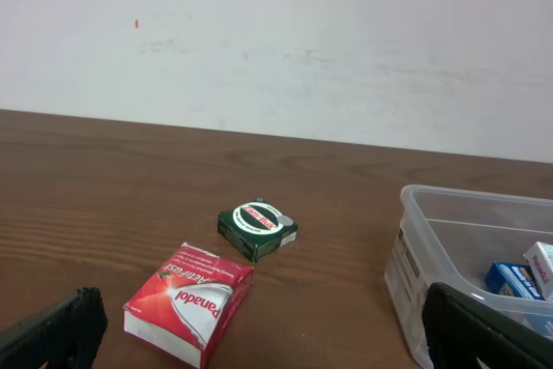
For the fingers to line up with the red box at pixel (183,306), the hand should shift 5.3 centimetres to the left.
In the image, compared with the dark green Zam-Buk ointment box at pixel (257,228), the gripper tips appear lower.
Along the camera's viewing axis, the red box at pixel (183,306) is 24.7 centimetres out.
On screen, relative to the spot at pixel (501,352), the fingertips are higher.
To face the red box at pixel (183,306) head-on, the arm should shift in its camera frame down.
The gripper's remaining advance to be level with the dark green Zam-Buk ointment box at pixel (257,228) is 22.1 centimetres.
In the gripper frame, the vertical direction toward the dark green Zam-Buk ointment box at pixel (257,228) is down.
